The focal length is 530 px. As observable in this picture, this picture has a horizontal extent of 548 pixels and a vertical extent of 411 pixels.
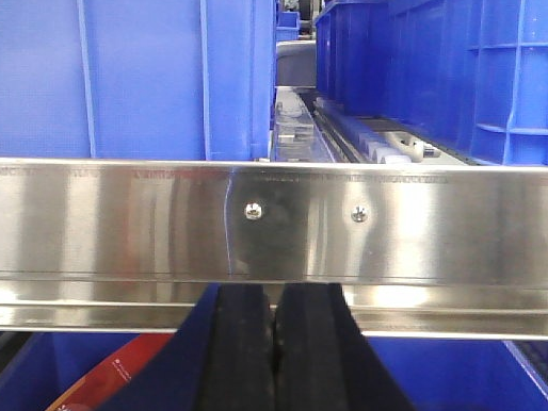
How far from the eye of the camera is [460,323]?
307 mm

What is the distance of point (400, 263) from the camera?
0.30 m

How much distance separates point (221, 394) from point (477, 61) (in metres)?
0.37

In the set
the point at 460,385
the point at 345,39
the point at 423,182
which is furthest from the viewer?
the point at 460,385

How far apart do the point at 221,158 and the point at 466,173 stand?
0.14m

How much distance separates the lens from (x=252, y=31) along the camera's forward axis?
0.974 ft

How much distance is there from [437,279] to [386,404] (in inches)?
9.26

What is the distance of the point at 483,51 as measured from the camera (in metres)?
0.37

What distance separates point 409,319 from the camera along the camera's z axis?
30.6 cm

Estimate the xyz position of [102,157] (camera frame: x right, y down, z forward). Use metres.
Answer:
(-0.100, -0.028, 0.305)

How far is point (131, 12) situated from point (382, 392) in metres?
0.27

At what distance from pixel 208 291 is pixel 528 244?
0.786 feet

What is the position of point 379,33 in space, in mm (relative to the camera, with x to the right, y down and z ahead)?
(143, -234, 707)

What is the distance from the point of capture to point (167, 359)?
0.09m

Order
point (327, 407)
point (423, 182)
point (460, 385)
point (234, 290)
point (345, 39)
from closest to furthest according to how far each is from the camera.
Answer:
1. point (327, 407)
2. point (234, 290)
3. point (423, 182)
4. point (345, 39)
5. point (460, 385)

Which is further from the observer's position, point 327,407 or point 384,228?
point 384,228

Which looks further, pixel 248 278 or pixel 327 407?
pixel 248 278

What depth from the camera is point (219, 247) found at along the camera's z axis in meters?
0.29

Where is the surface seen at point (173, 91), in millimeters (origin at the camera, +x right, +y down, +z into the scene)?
(-59, -67, 305)

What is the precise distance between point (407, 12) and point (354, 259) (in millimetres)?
405

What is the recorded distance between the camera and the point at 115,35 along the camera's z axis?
29.3 cm

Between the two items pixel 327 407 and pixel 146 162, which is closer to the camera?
pixel 327 407

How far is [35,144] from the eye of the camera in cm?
30.6
